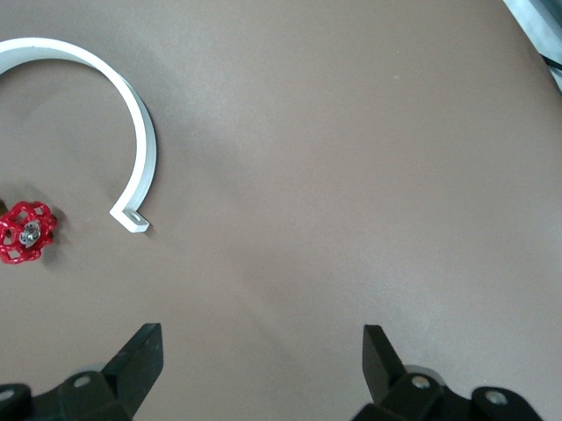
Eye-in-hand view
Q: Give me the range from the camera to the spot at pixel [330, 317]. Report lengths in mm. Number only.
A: 314
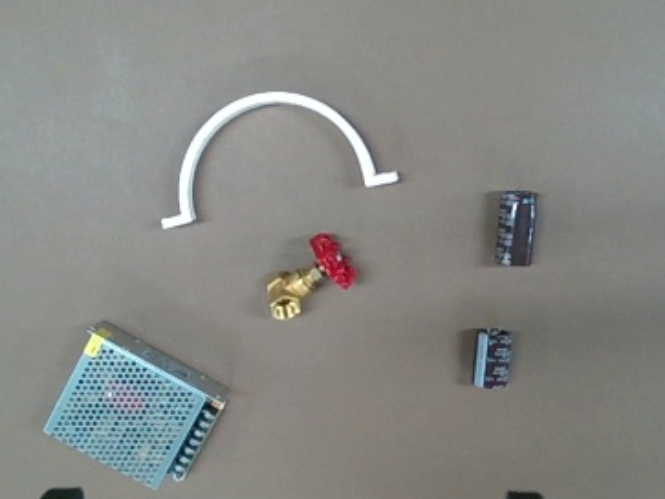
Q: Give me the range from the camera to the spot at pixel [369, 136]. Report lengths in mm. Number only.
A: 601
